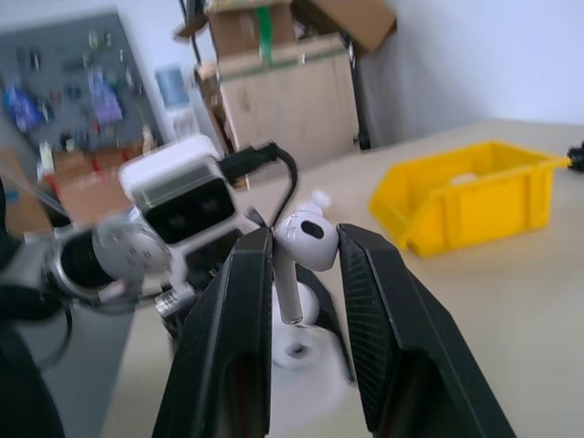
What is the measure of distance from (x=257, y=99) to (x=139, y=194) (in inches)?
34.87

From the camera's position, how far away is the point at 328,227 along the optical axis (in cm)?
9.9

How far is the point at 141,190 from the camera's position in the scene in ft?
0.54

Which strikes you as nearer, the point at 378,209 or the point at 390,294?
the point at 390,294

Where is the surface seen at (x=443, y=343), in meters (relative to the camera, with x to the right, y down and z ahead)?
(0.026, 0.021, 0.060)

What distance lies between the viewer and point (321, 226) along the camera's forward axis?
0.10m

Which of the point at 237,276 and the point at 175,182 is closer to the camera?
the point at 237,276

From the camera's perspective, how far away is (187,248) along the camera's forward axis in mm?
197

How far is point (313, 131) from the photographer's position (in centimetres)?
102.6

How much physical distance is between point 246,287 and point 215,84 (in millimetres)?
1024

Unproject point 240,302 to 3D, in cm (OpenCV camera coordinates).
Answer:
(-0.8, 1.5, 6.4)

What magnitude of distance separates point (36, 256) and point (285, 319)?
0.28 metres

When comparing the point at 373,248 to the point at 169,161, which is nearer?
the point at 373,248

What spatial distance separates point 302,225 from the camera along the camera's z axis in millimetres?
99

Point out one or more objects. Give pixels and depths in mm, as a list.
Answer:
- earbuds (307, 243): 96 mm

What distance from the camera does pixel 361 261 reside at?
0.252ft

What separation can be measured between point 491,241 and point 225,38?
33.70 inches

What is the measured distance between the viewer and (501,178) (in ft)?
1.15
